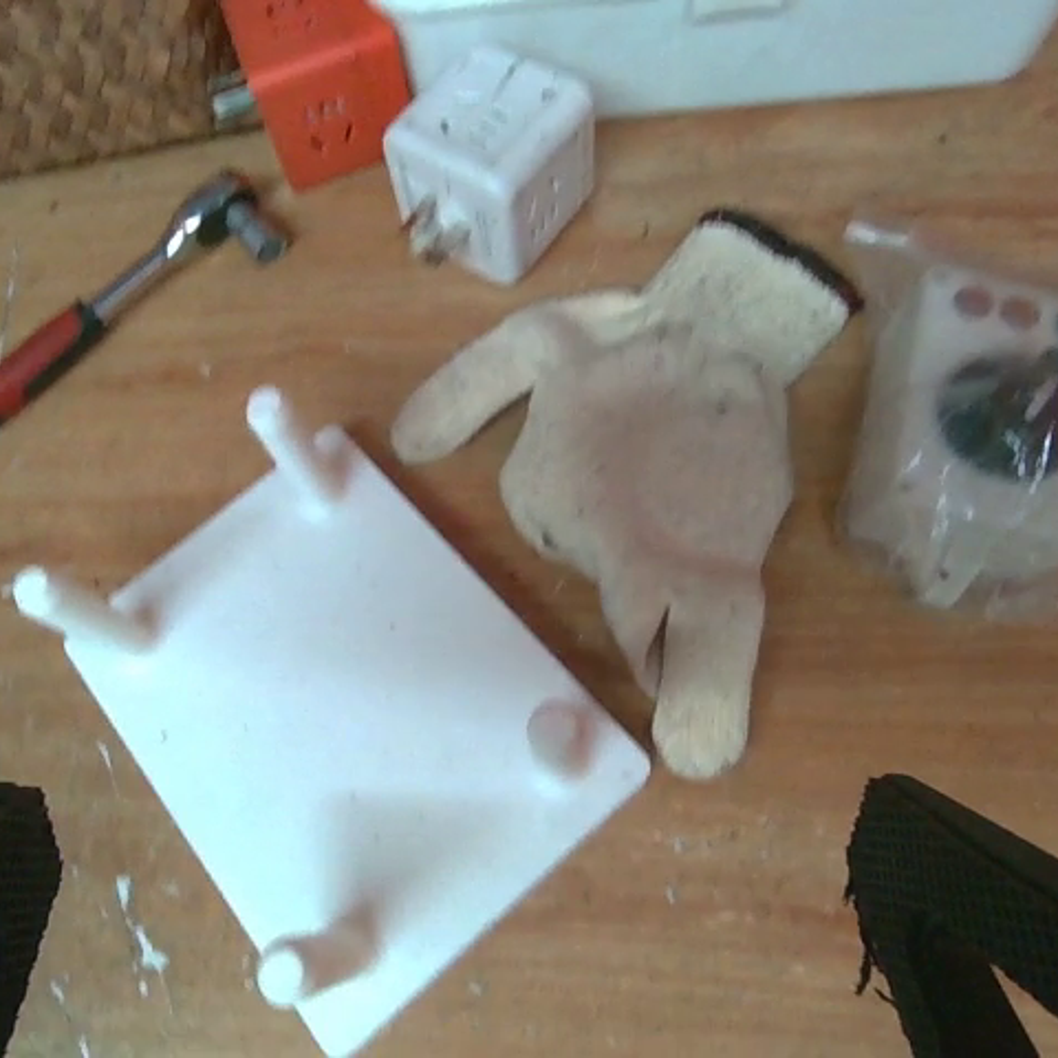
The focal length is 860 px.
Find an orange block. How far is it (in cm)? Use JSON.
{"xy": [314, 76], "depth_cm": 32.3}
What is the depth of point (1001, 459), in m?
0.235
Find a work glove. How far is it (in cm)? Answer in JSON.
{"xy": [653, 463], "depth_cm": 27.2}
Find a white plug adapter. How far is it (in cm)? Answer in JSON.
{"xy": [490, 133], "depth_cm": 29.4}
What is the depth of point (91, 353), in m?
0.354
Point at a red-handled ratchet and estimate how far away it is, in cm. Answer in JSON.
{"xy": [111, 298], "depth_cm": 34.4}
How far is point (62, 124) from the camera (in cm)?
36.5
